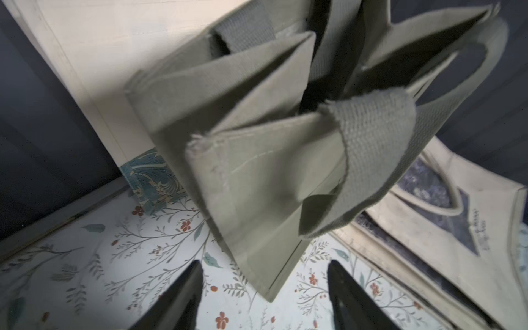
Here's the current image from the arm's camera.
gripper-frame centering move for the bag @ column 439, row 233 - right 12.0 in, then down 6.2 in
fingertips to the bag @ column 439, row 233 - 15.2 in
